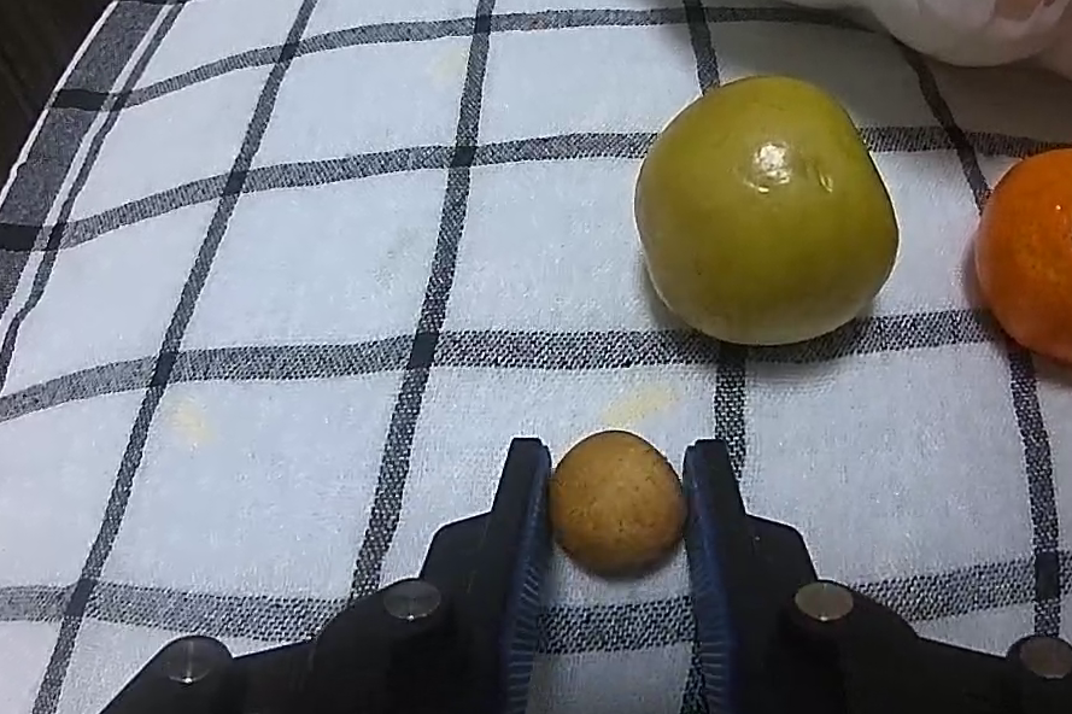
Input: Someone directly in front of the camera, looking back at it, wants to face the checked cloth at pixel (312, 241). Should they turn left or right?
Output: right
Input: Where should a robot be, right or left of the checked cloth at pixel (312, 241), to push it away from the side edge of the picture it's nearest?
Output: left
